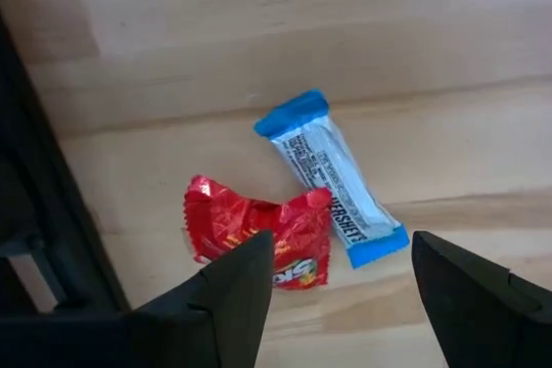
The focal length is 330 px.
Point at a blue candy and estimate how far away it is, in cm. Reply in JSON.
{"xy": [332, 176], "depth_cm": 14.8}
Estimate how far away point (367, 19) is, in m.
0.14
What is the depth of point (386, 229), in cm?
16.0
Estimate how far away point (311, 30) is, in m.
0.14
